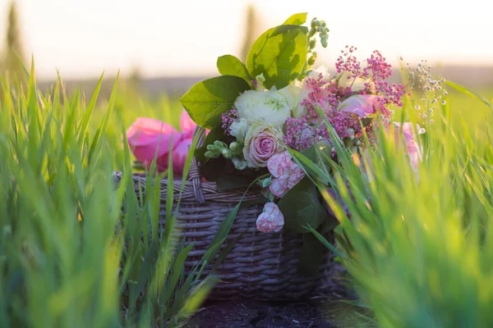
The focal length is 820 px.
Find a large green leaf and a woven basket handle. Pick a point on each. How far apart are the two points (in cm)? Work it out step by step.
Large green leaf: at (212, 99), depth: about 106.5 cm
Woven basket handle: at (195, 168), depth: about 107.0 cm
Difference across the image: about 9.2 cm
Depth difference = 107.0 - 106.5 = 0.5 cm
Straight-line distance = sqrt(difference across the image^2 + depth difference^2) = sqrt(9.2^2 + 0.5^2) = 9.2 cm
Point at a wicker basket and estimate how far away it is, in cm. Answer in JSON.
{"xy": [250, 247], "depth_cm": 106.0}
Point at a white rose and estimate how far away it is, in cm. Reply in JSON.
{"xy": [264, 107], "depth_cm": 104.3}
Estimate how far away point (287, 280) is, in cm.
108.5
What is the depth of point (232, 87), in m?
1.068
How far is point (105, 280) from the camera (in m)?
0.686
